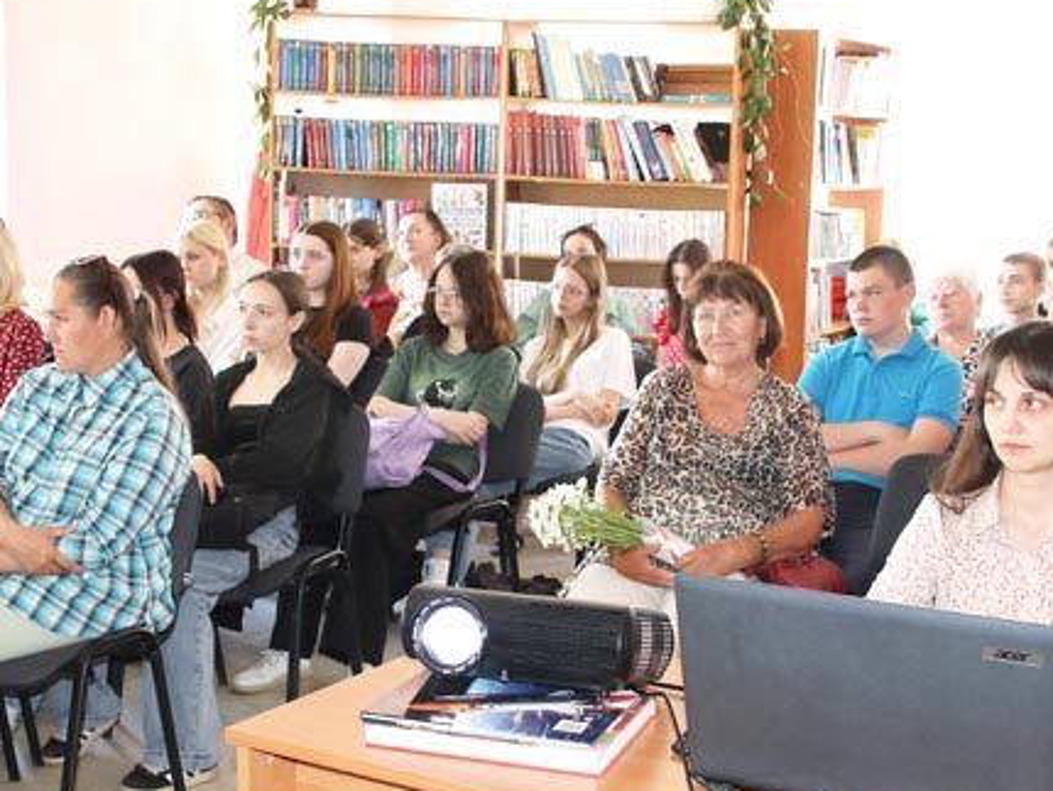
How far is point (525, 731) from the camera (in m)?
2.088
